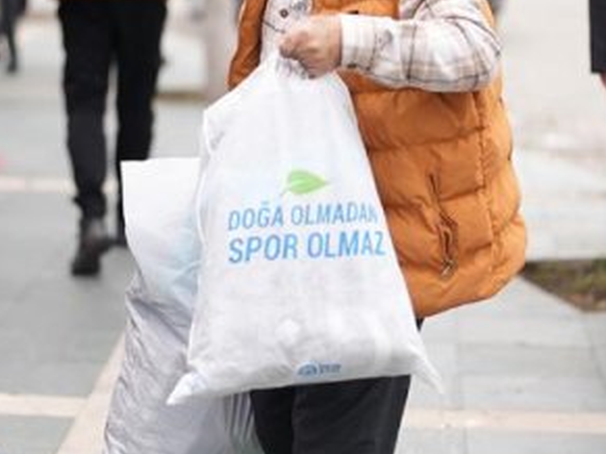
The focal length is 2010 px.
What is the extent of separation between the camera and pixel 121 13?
761 centimetres

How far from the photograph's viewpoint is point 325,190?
3.48 meters

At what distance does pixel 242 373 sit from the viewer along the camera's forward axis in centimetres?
349

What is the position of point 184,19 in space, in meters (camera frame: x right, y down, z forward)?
(-1.21, -2.11, 20.35)

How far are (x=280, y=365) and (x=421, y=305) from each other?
318 millimetres

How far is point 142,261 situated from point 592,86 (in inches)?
444

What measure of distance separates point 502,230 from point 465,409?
222cm

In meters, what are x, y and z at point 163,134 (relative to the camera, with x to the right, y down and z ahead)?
(-0.79, -0.52, 11.28)

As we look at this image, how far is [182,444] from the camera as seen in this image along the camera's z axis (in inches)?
153

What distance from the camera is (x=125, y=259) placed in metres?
7.81

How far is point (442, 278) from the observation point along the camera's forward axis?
12.0 ft

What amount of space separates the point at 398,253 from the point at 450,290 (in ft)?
0.38

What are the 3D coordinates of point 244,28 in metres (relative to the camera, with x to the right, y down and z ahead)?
(-0.11, -0.38, 3.88)

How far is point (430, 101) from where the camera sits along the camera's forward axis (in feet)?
11.7

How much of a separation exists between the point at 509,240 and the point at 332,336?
1.58 ft

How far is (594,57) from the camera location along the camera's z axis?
5826 mm

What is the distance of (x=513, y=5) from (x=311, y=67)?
17.7 m

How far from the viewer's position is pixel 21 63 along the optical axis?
50.5 ft
